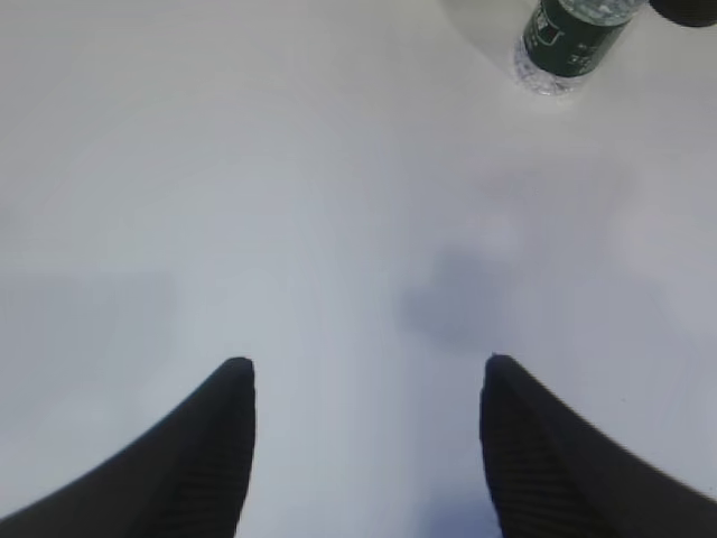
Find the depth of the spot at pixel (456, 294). Roughly 37.5 cm.
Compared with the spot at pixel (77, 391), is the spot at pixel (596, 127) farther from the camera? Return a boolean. true
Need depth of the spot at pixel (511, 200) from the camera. Roughly 39.7 cm.
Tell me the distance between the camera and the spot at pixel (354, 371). The depth is 35.7 cm.
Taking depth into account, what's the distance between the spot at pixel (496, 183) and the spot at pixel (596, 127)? Estimated: 9.2 cm.
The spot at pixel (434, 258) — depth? The camera is 38.2 cm from the spot at pixel (434, 258).
